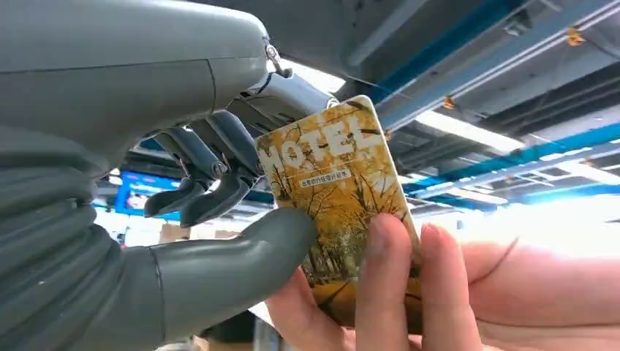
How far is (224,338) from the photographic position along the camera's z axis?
83.0 centimetres

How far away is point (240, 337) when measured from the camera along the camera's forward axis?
828mm

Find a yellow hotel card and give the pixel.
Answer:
(337, 198)
